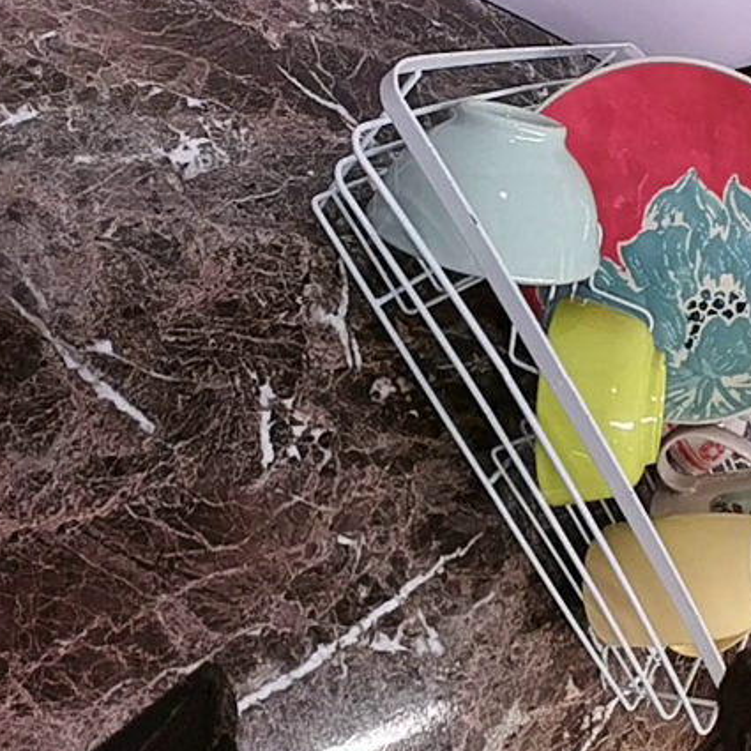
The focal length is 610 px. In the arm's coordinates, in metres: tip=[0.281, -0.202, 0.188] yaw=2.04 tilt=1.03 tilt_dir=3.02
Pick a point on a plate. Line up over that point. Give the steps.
Plate: pixel (725, 216)
Where the gripper would land: (186, 632)
Error right in the picture ≈ 0.206 m
Error up in the picture ≈ 0.210 m
Picture right, in the arm's axes = (cos(yaw), sin(yaw)) = (cos(2.04), sin(2.04)) = (-0.452, 0.892)
Picture up, in the arm's axes = (-sin(yaw), cos(yaw)) = (-0.892, -0.452)
Move = error right × picture right + error up × picture up = 0.206 × (-0.452, 0.892) + 0.210 × (-0.892, -0.452) = (-0.280, 0.089) m
Target = tip + move = (0.281, -0.202) + (-0.280, 0.089) = (0.001, -0.113) m
Length of the move = √((-0.280)² + 0.089²) = 0.294 m
Already lined up (within 0.02 m)? 0.294 ≥ 0.02, so no
